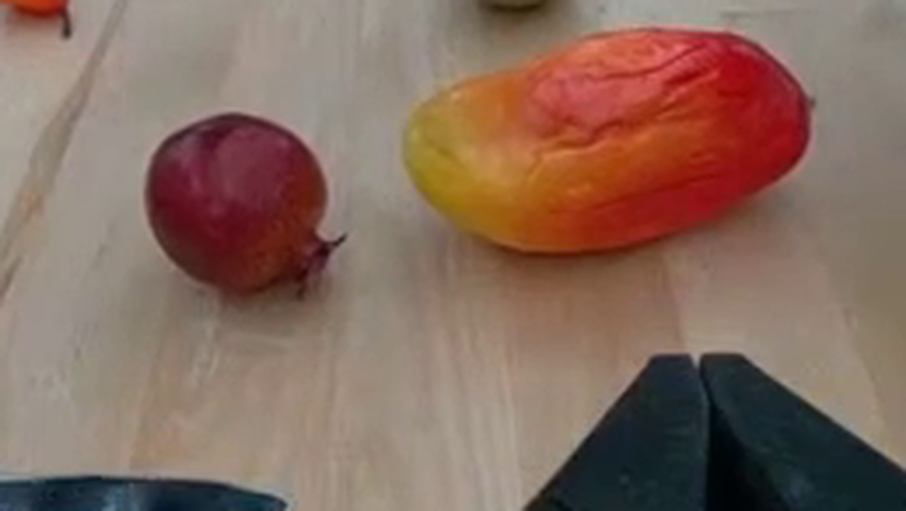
If this image were split down the middle into two tiles, which tile would lack the fruit located at column 596, row 148, left or right?
Answer: left
In a 1x2 grid whose cells are indexed by decreasing x, which cell contains the fruit located at column 596, row 148, column 1 or column 0?
Answer: column 0
